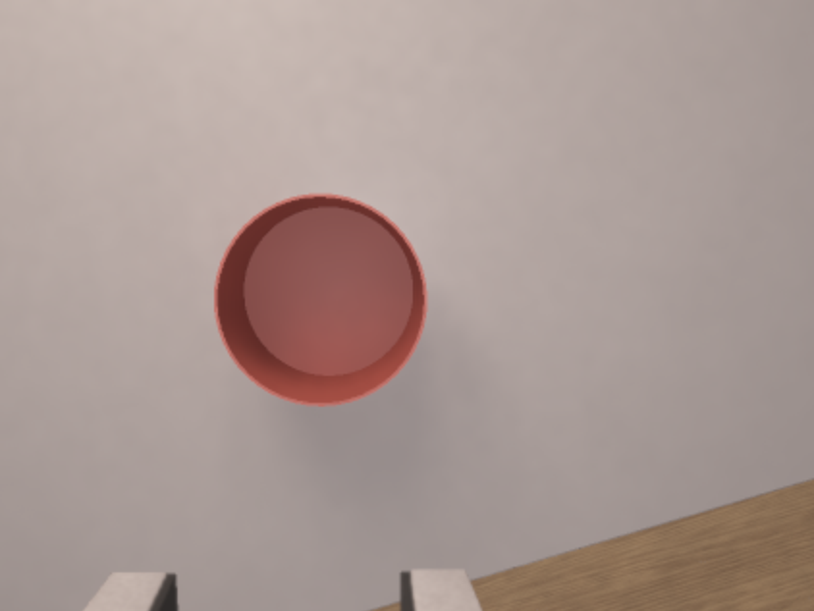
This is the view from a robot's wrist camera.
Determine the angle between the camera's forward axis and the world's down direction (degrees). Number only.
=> 6
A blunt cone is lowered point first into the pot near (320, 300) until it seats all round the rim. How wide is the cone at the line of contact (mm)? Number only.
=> 111
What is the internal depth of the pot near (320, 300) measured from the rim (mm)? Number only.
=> 80
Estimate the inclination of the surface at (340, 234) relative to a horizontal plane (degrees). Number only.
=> 0
